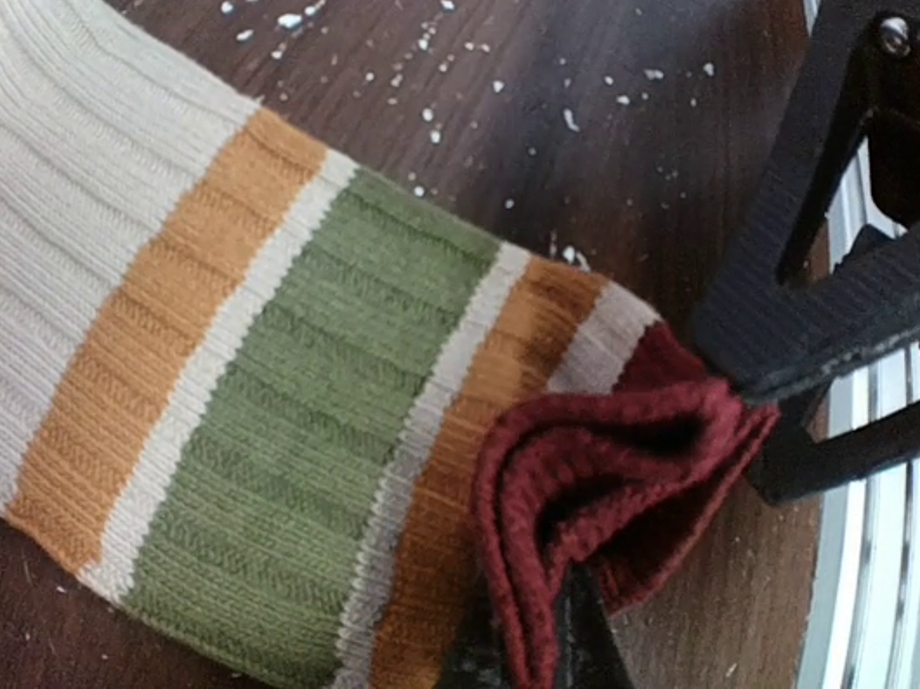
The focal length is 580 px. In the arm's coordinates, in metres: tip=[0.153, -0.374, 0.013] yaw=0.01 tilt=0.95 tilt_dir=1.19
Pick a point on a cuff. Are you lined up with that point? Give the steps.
Cuff: pixel (599, 464)
Spot straight below the gripper: (533, 587)
Offset right in the image ≈ -0.002 m
Offset up in the image ≈ 0.020 m
Image right, in the arm's axes = (cos(yaw), sin(yaw)) = (cos(0.01), sin(0.01)) = (1.000, 0.010)
Image up, in the arm's axes = (-sin(yaw), cos(yaw)) = (-0.010, 1.000)
Move = offset right × image right + offset up × image up = -0.002 × (1.000, 0.010) + 0.020 × (-0.010, 1.000) = (-0.002, 0.020) m
Target = tip + move = (0.153, -0.374) + (-0.002, 0.020) = (0.151, -0.354) m
Distance to move = √((-0.002)² + 0.020²) = 0.02010 m
Lined up (within 0.02 m)? 0.02010 ≥ 0.02, so no
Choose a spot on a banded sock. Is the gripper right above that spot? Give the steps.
Banded sock: pixel (217, 377)
Spot straight below the gripper: (533, 587)
Offset right in the image ≈ -0.056 m
Offset up in the image ≈ 0.031 m
Image right, in the arm's axes = (cos(yaw), sin(yaw)) = (cos(0.01), sin(0.01)) = (1.000, 0.010)
Image up, in the arm's axes = (-sin(yaw), cos(yaw)) = (-0.010, 1.000)
Move = offset right × image right + offset up × image up = -0.056 × (1.000, 0.010) + 0.031 × (-0.010, 1.000) = (-0.056, 0.030) m
Target = tip + move = (0.153, -0.374) + (-0.056, 0.030) = (0.097, -0.344) m
Distance to move = √((-0.056)² + 0.030²) = 0.064 m
Lined up (within 0.02 m)? 0.064 ≥ 0.02, so no
